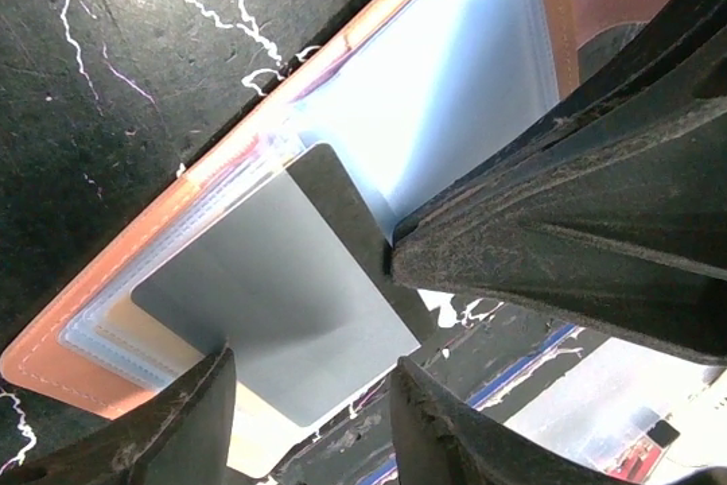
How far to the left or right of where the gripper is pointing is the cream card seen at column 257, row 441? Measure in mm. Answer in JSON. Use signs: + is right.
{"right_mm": -17}
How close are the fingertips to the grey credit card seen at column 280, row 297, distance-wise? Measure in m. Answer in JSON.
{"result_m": 0.017}
